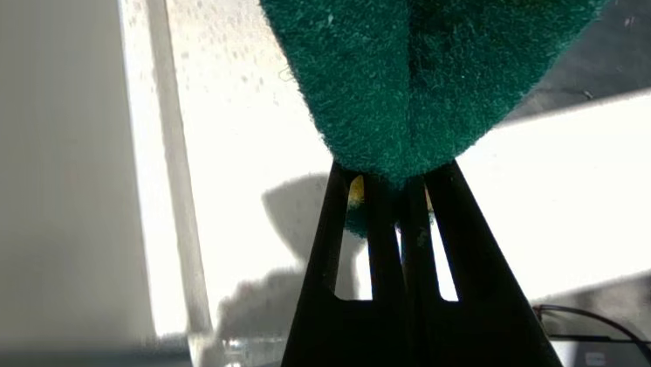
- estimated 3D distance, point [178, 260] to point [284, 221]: 6.5 cm
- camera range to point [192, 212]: 33.7 cm
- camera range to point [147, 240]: 33.9 cm
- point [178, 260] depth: 33.3 cm
